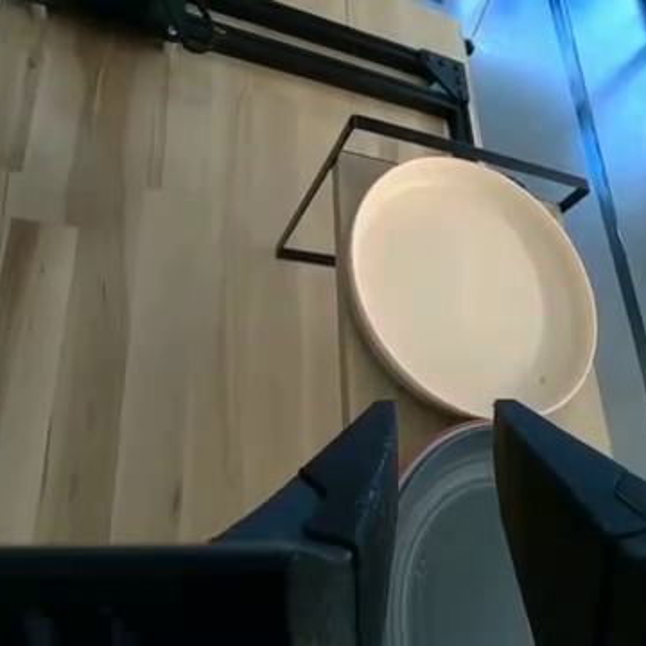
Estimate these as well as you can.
Question: Which way, right or left, should the grey plate @ 442,512 be pushed, as seen from the camera, to bring it to the middle of the picture?
Answer: left

Question: Suppose a toy car drives from the grey plate @ 442,512 straight to the photo's left side. Does it have to cross the middle of the photo?
Answer: yes

